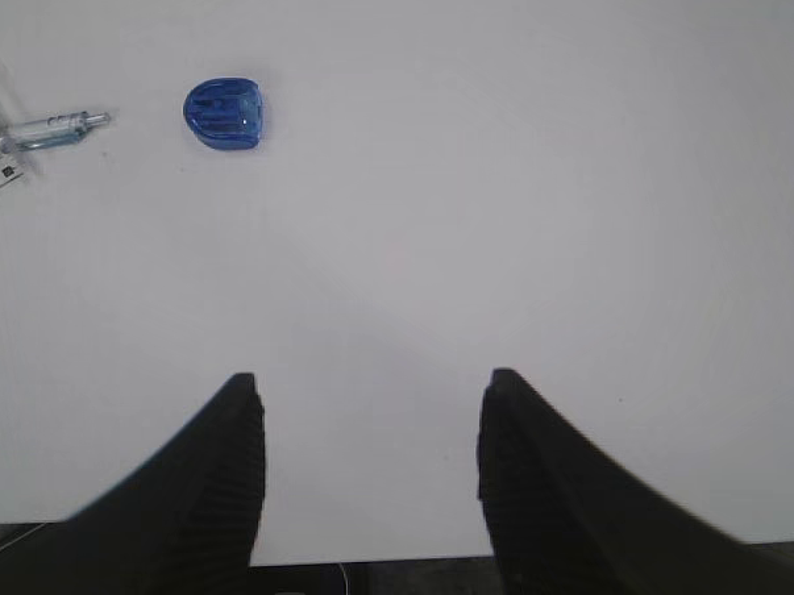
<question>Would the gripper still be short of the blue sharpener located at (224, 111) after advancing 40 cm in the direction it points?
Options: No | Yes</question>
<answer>No</answer>
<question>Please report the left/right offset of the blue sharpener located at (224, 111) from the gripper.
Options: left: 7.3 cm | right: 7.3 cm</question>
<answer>left: 7.3 cm</answer>
